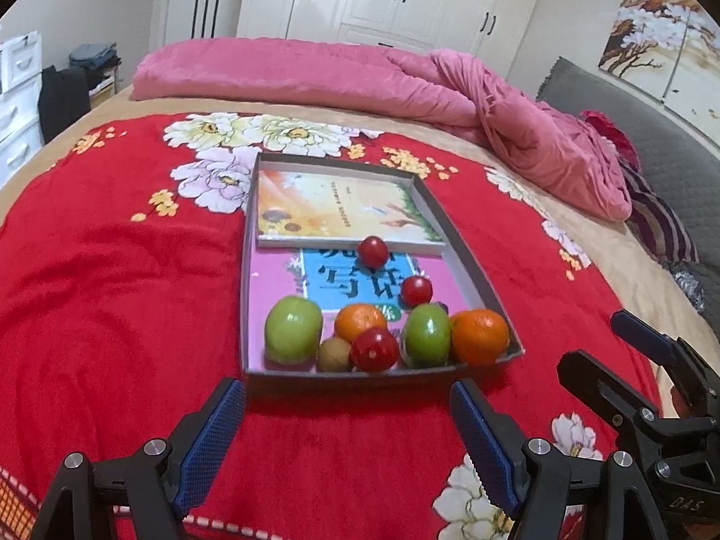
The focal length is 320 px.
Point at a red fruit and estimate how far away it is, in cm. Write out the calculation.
Position in the image: (375, 350)
Endpoints: (351, 358), (397, 343)
Size in pixels = √((397 - 351)² + (358 - 343)²) = 48 px
Physical size ≈ 3.1 cm
Distance = focal length · physical size / size in pixels = 320 · 3.1 / 48 = 20.7 cm
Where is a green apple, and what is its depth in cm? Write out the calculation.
Position in the image: (293, 332)
Endpoints: (265, 326), (321, 335)
Size in pixels = √((321 - 265)² + (335 - 326)²) = 57 px
Physical size ≈ 3.7 cm
Distance = focal length · physical size / size in pixels = 320 · 3.7 / 57 = 20.8 cm
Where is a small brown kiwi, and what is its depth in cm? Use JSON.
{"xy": [332, 355], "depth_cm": 20.7}
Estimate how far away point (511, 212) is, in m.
0.458
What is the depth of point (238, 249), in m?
0.278
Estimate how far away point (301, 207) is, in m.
0.331
